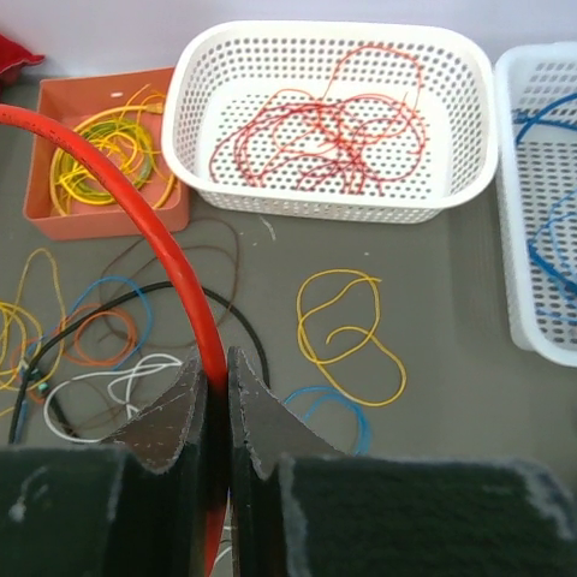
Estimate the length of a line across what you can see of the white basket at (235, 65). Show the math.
Physical size ≈ 35.6 cm
Edge pixels: (164, 112), (496, 128)
Size in pixels = √((496 - 164)² + (128 - 112)²) = 332 px
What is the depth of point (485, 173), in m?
0.47
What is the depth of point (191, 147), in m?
0.58
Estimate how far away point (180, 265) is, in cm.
11.3
